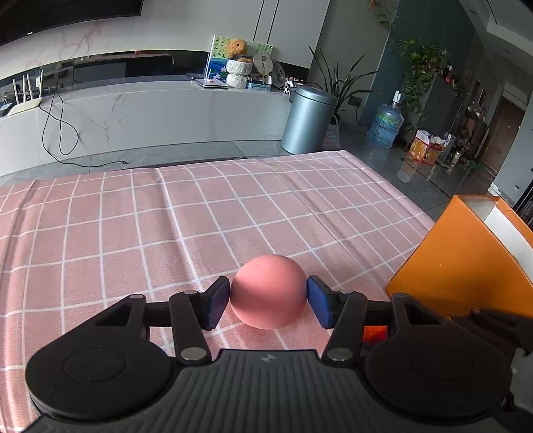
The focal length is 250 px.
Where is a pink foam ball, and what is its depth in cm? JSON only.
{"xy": [269, 287], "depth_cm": 12.4}
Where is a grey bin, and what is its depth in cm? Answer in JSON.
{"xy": [313, 106], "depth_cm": 122.5}
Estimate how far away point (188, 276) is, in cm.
19.0
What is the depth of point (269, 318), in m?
0.12
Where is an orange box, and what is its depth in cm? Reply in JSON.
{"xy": [474, 259], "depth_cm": 13.5}
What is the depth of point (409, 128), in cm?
209.6
